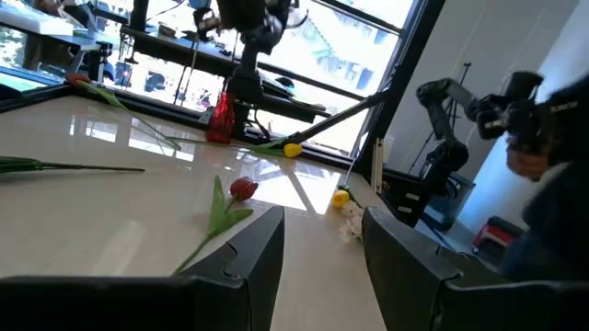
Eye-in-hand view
Q1. Please compute the straight-line distance between pixel 445,220 and pixel 363,185. Measure in centimeters.
A1. 305.3

Q2. What is the direct line distance between pixel 416,161 and pixel 400,205? Measure in centimeters.
A2. 301.2

Q3. Work out how far pixel 94,259 is from pixel 150,257. Measure in centimeters.
A3. 4.9

Q4. pixel 235,205 or pixel 445,220 nearer to camera
A4. pixel 235,205

Q5. Tell me how far into the scene pixel 94,259 sits, measured from the camera. Measure in centimeters.
A5. 27.9

Q6. From the camera's point of view, which is nearer: pixel 363,185 or pixel 416,161?
A6. pixel 363,185

Q7. If you measured from the camera, would pixel 150,257 or pixel 400,205 be closer?
A7. pixel 150,257

